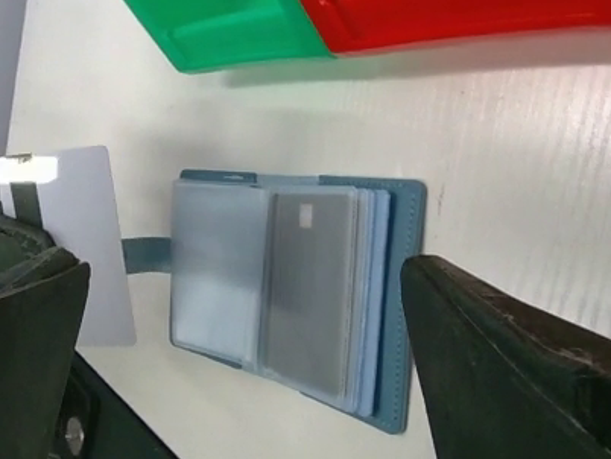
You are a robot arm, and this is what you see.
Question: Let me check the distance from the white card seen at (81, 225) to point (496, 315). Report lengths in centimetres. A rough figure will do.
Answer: 19 cm

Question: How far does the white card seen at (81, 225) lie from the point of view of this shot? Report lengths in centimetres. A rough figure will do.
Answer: 24 cm

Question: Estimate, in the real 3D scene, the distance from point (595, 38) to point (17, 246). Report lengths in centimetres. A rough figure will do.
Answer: 23 cm

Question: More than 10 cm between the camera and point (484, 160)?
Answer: Yes

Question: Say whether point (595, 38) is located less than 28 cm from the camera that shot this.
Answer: Yes

